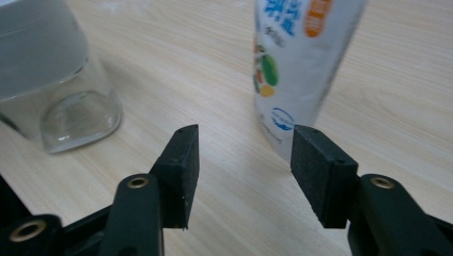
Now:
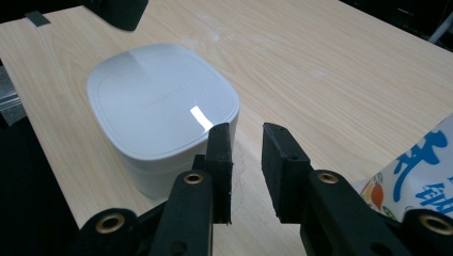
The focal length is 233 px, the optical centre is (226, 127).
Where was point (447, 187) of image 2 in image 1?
out of view
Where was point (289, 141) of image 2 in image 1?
on the gripper
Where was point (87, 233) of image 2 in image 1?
on the gripper
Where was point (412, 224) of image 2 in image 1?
on the gripper
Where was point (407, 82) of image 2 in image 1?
out of view
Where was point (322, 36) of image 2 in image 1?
out of view
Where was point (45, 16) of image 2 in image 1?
out of view
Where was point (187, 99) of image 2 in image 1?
out of view
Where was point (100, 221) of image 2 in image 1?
on the gripper
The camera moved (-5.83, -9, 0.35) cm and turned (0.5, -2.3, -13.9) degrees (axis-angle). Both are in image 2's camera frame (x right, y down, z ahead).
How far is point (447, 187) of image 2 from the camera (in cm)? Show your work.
In image 1: out of view, so can't triangulate
Depth by eye ≈ 10.9 cm
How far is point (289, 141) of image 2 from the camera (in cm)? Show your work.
In image 1: it moves with the camera, so can't triangulate
Depth by eye ≈ 8.9 cm
